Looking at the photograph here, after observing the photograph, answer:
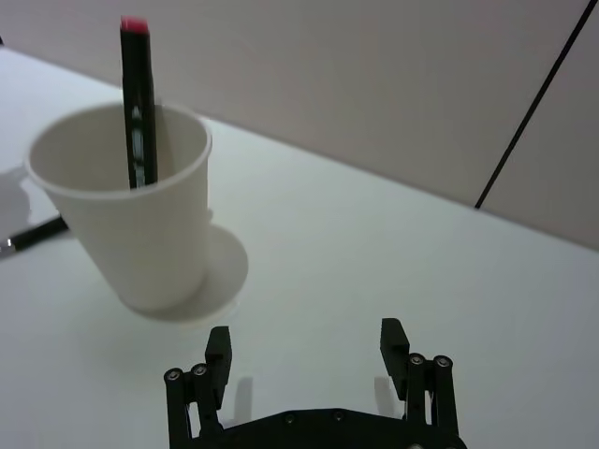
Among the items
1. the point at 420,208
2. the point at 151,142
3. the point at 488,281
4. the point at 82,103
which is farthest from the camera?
the point at 82,103

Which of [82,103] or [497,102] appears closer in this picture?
[497,102]

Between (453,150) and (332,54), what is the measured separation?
0.440 feet

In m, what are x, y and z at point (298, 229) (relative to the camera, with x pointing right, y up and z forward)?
(0.001, -0.004, 0.327)

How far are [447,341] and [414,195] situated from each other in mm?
148

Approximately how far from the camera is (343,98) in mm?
341

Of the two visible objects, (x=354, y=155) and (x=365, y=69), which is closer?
(x=365, y=69)

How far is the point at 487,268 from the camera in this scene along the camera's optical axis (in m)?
0.305

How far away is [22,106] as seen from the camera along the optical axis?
0.432 metres

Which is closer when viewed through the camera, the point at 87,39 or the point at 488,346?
the point at 488,346

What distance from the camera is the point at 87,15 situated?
0.419 m

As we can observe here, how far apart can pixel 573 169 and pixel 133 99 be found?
0.319 m

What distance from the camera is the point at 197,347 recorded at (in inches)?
9.69

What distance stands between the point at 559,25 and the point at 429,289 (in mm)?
198

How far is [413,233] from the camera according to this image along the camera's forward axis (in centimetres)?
32.7

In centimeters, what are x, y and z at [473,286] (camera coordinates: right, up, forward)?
(14.1, -5.0, 29.3)

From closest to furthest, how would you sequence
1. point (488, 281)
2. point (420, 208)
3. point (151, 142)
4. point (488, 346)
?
point (151, 142)
point (488, 346)
point (488, 281)
point (420, 208)

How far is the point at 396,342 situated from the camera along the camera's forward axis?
15.3 centimetres

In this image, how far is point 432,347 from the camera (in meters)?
0.257

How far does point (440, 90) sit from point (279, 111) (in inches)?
6.33

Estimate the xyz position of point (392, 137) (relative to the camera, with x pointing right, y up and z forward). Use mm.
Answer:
(89, 81, 342)

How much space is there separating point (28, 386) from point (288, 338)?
0.536 ft

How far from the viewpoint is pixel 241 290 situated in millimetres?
280
